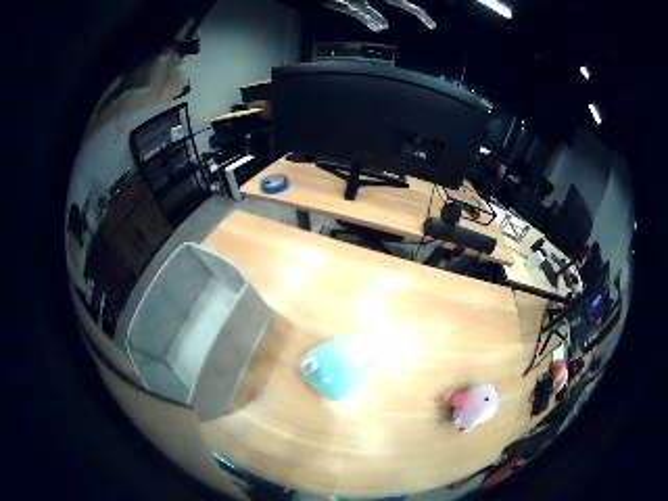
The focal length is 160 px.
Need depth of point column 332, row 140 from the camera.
Approximately 54.3 cm.
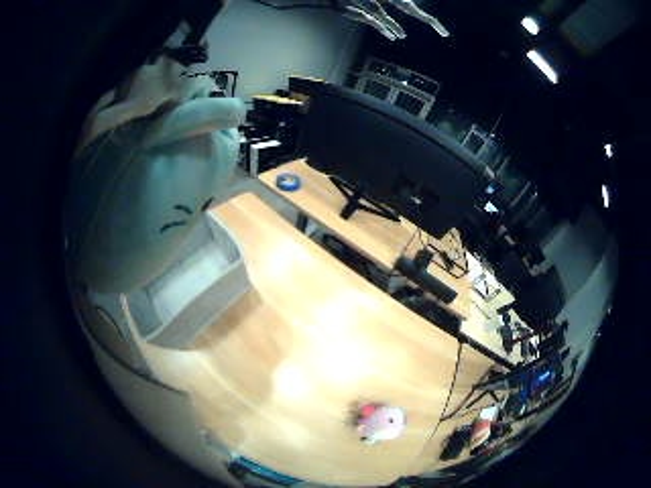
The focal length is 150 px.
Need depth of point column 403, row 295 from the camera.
Approximately 111.5 cm.
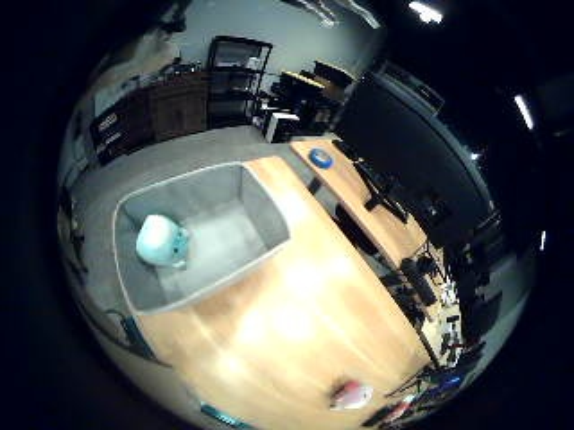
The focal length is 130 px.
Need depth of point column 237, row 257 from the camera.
Approximately 32.6 cm.
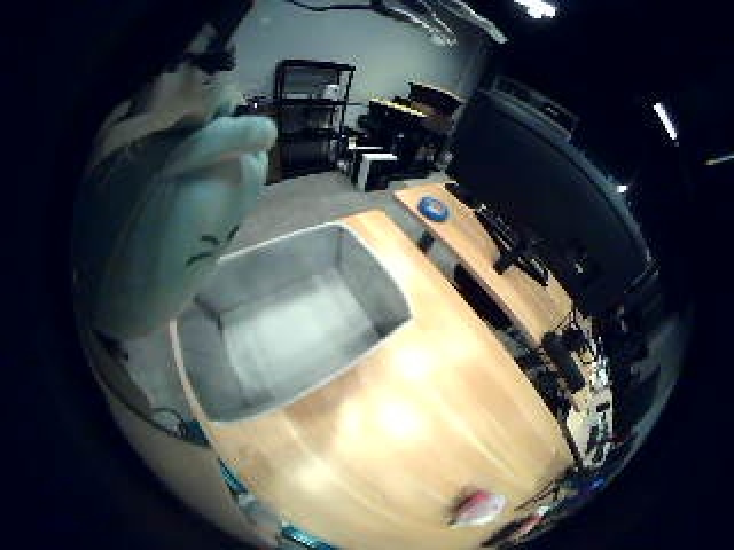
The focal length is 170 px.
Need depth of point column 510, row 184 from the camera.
Approximately 47.8 cm.
